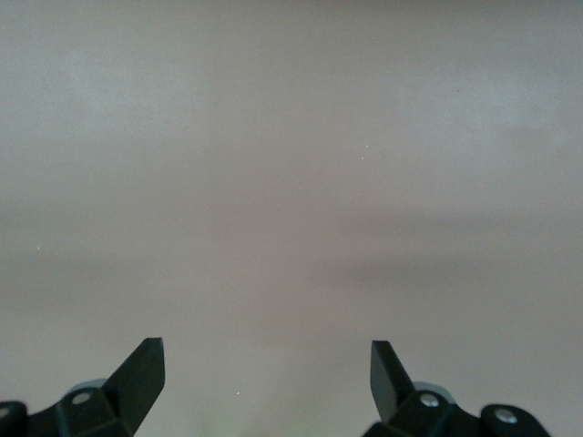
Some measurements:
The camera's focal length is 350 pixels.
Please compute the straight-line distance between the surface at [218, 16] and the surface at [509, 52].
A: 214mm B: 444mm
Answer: B
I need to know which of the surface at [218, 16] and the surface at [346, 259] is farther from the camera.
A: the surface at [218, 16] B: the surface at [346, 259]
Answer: B
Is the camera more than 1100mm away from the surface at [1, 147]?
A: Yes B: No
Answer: B
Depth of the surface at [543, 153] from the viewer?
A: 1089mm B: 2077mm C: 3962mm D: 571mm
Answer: D
